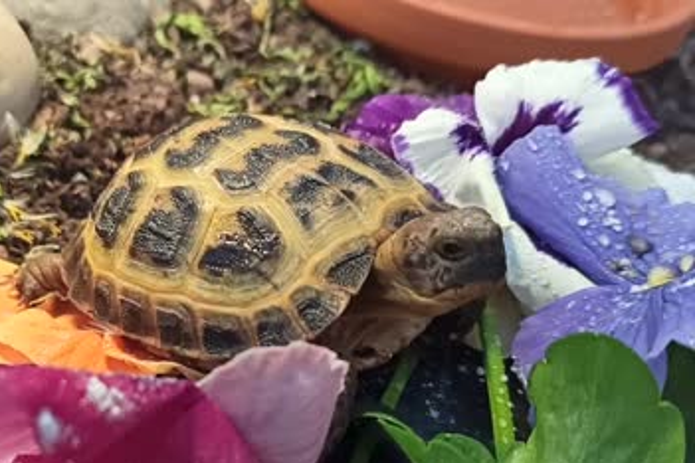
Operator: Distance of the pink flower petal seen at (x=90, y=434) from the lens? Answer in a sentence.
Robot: The distance between the lens and the pink flower petal seen at (x=90, y=434) is 33.6 cm.
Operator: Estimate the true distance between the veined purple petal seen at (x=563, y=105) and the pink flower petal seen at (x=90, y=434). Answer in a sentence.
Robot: The veined purple petal seen at (x=563, y=105) and the pink flower petal seen at (x=90, y=434) are 11.6 cm apart.
